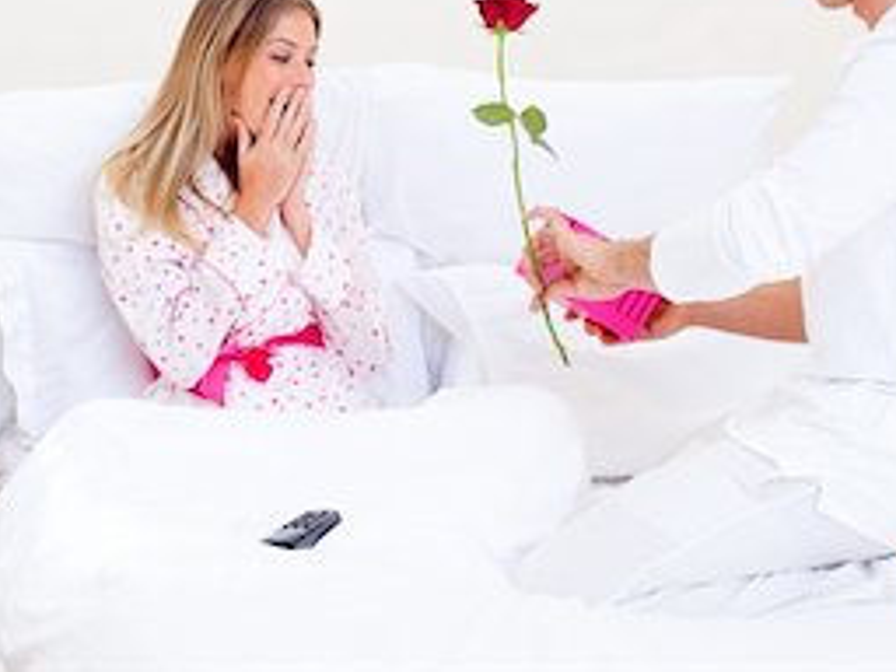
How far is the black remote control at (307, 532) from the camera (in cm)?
254.3
